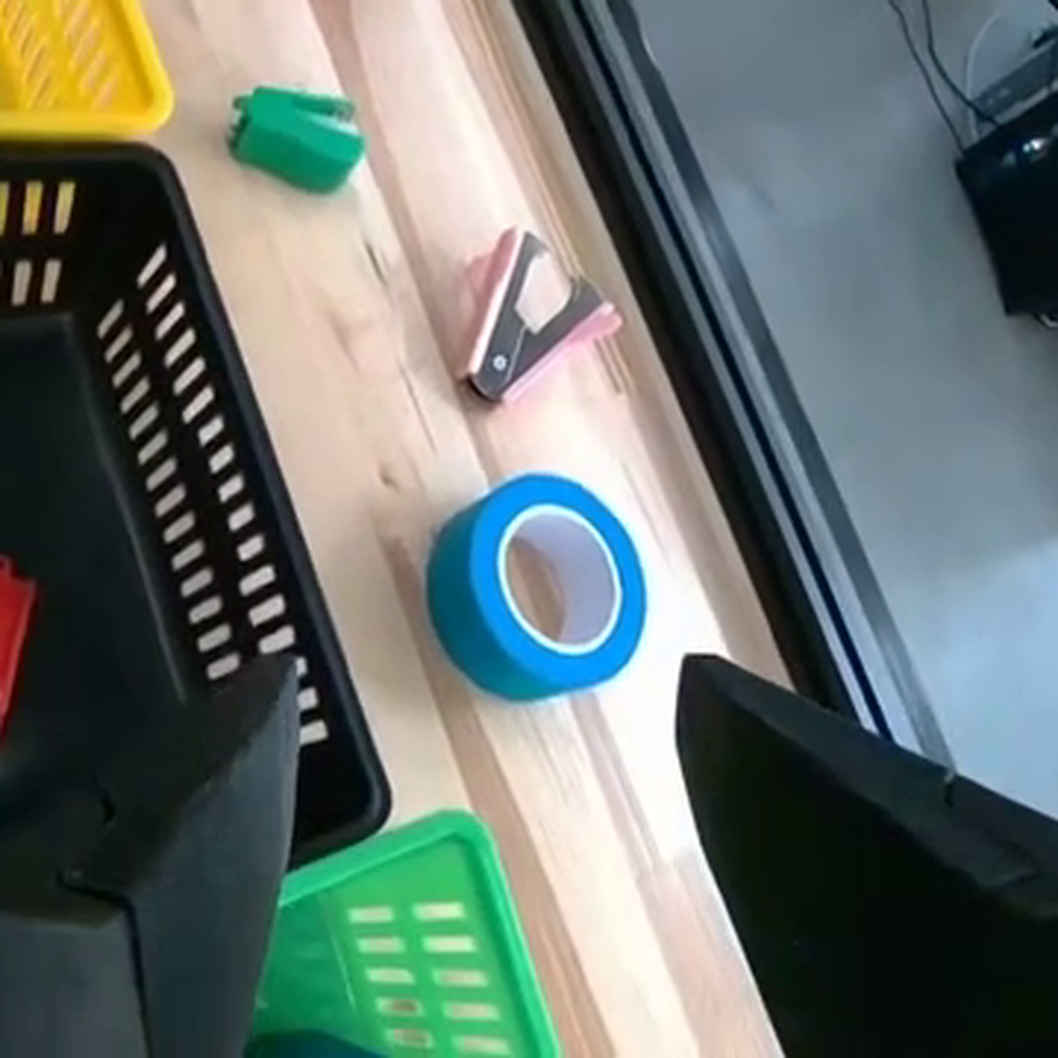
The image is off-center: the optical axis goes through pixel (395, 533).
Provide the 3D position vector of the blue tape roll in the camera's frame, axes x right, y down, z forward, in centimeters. (4.1, 1.6, 29.2)
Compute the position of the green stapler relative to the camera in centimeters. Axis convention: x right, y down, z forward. (-3.2, -11.7, 27.9)
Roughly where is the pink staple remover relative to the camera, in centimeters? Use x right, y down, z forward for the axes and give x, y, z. (3.8, -7.0, 30.3)
